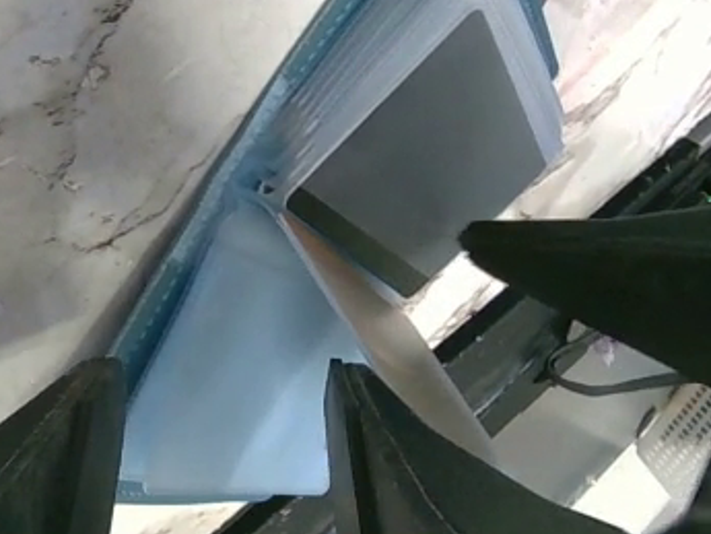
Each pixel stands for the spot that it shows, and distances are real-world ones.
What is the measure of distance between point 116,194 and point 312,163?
39 millimetres

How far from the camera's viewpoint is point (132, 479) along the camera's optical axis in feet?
0.599

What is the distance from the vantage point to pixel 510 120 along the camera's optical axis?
0.647 ft

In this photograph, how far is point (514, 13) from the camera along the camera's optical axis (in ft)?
0.572

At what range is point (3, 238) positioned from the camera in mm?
132

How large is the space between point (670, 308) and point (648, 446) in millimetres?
878

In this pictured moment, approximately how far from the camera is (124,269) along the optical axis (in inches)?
6.27

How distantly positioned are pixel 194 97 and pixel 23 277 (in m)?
0.045

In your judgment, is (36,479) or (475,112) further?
(475,112)

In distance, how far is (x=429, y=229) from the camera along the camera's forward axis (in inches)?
8.34

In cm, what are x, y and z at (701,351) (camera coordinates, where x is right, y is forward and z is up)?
(8.2, 20.1, -2.0)

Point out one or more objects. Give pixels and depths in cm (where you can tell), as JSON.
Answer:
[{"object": "grey card", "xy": [439, 135], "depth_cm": 18.1}, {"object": "pale clear sleeve", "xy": [231, 361]}]

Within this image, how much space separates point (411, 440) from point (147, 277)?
80mm

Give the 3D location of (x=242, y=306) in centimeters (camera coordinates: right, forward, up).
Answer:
(-2.5, 17.9, -0.9)

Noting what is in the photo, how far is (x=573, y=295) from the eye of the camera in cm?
20.7

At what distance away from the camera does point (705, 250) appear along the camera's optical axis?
0.569ft

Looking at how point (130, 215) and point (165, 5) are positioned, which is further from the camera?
point (130, 215)

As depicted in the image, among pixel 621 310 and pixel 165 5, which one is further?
pixel 621 310
